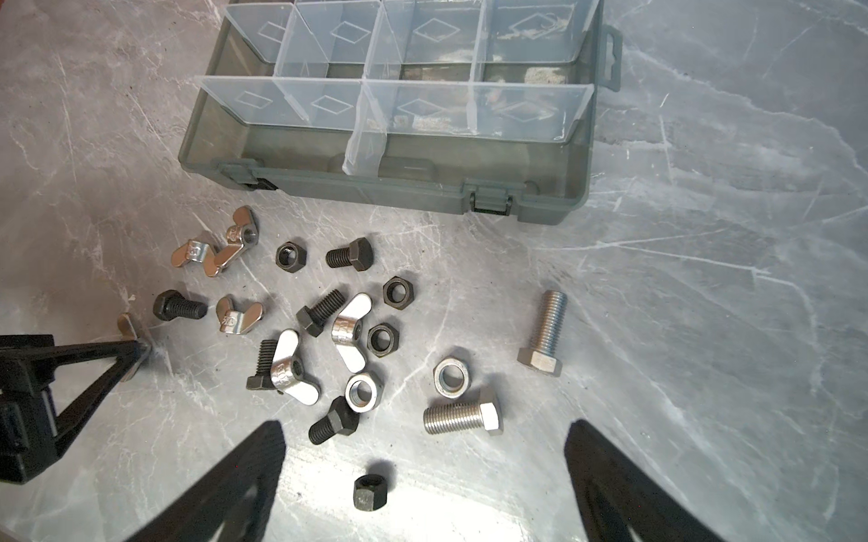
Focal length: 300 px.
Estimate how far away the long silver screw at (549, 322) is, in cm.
18.1
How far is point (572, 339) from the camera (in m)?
0.204
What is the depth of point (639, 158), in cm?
21.9
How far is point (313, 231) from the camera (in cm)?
25.8
